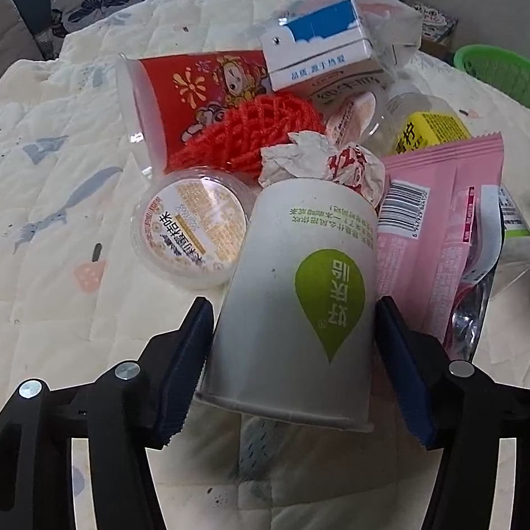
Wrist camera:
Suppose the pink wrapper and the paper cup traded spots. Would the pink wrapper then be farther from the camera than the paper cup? no
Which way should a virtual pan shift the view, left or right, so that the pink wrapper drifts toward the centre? right
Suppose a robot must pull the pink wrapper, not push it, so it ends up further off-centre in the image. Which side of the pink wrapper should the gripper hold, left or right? right
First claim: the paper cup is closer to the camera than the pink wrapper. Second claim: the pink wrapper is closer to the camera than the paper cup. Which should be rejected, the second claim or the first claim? the second claim
